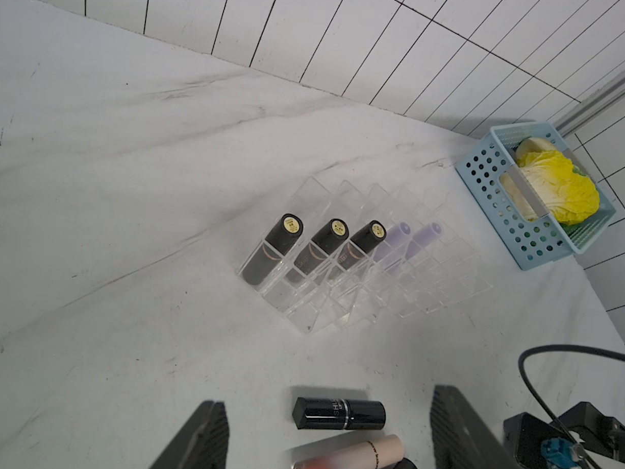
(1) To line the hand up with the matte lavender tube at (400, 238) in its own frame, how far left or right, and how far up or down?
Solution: 8.1 cm right; 6.9 cm down
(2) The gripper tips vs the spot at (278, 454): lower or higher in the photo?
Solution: higher
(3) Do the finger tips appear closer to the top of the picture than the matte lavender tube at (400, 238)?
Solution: no
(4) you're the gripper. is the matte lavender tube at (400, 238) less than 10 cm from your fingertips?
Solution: no
